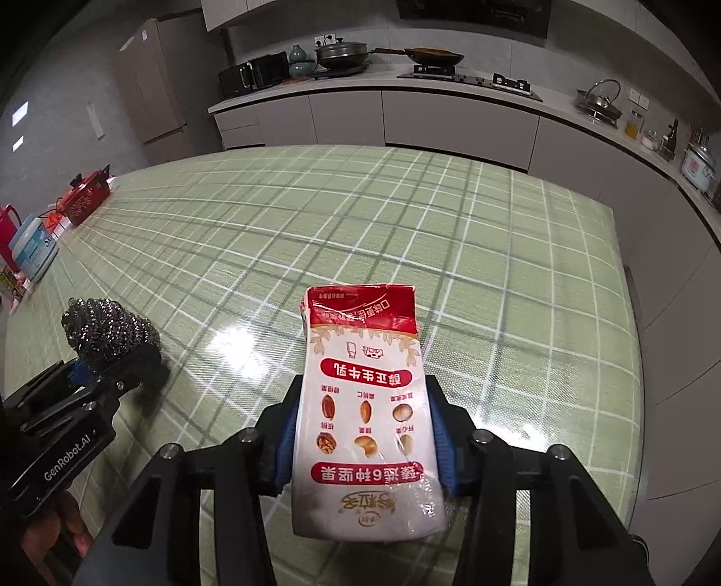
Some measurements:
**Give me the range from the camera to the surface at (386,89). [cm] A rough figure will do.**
102 cm

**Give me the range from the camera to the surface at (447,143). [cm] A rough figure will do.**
115 cm

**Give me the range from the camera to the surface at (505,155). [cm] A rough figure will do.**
106 cm

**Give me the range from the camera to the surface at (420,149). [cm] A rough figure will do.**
124 cm

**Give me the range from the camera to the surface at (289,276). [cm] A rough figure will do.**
19 cm

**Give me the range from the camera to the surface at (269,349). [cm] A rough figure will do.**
15 cm

